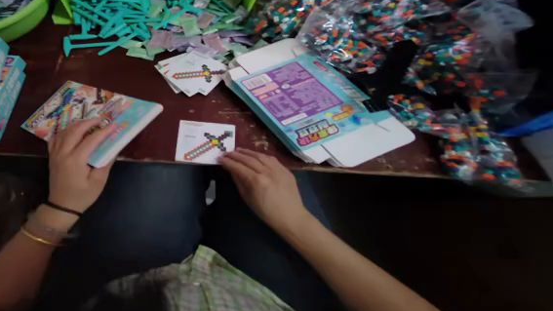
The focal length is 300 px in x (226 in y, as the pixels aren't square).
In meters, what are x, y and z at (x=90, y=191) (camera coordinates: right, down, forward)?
(-0.204, 0.066, 0.333)

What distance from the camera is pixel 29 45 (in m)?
0.454

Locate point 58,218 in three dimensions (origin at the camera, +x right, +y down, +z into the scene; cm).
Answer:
(-24.3, 11.0, 33.0)

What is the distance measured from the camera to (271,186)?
45.0 centimetres

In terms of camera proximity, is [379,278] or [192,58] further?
[192,58]

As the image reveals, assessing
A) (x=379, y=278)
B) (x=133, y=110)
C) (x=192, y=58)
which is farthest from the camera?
(x=192, y=58)

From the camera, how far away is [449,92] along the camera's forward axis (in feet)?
2.203

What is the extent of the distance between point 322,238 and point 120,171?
286 millimetres

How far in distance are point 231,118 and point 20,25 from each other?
0.451m

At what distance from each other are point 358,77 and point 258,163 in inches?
10.47

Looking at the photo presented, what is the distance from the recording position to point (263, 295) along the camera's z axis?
0.474m

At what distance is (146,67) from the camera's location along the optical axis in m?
0.513

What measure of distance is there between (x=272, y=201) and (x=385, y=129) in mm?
242

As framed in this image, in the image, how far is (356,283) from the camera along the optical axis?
1.536 ft

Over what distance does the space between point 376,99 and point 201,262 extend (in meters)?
0.419

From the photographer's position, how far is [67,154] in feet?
1.011

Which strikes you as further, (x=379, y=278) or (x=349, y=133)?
(x=349, y=133)

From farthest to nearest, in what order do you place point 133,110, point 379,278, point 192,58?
point 192,58
point 379,278
point 133,110

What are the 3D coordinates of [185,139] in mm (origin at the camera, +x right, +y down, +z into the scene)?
(-137, -26, 502)

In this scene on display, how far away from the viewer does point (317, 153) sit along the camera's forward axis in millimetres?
530

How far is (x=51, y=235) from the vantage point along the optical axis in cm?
32.4

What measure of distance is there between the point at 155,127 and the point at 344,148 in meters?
0.286

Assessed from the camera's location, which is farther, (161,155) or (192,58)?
(192,58)
